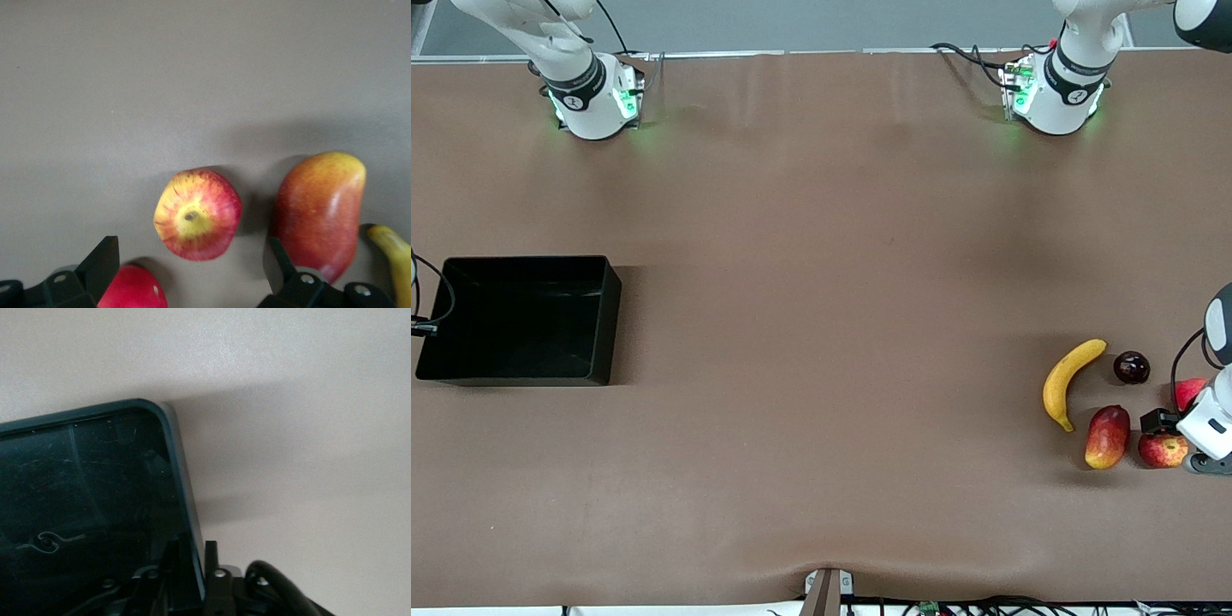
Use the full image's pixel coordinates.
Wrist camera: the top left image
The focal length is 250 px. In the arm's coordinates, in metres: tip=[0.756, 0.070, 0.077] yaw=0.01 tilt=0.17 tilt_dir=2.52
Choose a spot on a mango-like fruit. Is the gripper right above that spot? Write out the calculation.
Mango-like fruit: at (319, 212)
Where the gripper would land: (196, 242)
Error right in the picture ≈ 0.088 m
Error up in the picture ≈ 0.020 m
Picture right, in the arm's axes = (cos(yaw), sin(yaw)) = (cos(0.01), sin(0.01)) = (1.000, 0.010)
Picture up, in the arm's axes = (-sin(yaw), cos(yaw)) = (-0.010, 1.000)
Move = error right × picture right + error up × picture up = 0.088 × (1.000, 0.010) + 0.020 × (-0.010, 1.000) = (0.088, 0.021) m
Target = tip + move = (0.756, 0.070) + (0.088, 0.021) = (0.844, 0.091) m
Distance to move = √(0.088² + 0.021²) = 0.090 m
Lined up (within 0.02 m)? 0.090 ≥ 0.02, so no
